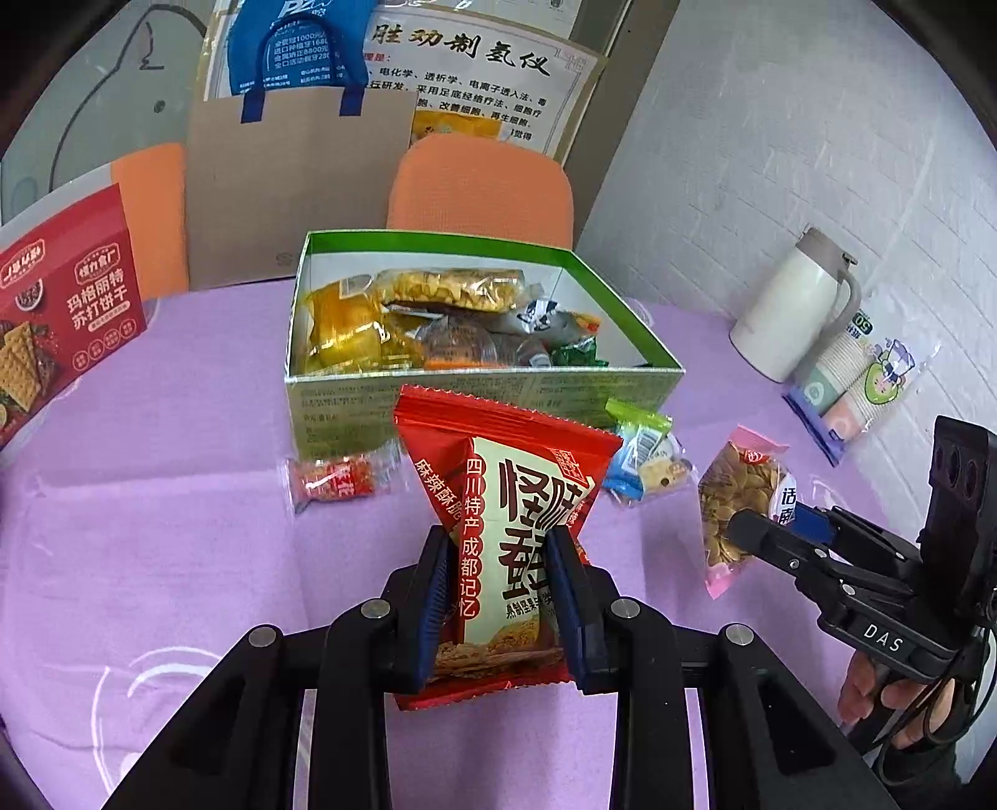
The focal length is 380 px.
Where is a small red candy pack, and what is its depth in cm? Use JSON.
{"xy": [337, 477], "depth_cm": 19.3}
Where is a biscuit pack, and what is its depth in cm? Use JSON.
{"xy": [642, 458], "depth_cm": 24.6}
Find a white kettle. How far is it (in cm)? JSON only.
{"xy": [792, 312], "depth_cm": 43.4}
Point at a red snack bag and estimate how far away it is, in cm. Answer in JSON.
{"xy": [508, 499], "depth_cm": 10.1}
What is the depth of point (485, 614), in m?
0.090
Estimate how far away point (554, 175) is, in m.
0.600
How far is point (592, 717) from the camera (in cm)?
15.9
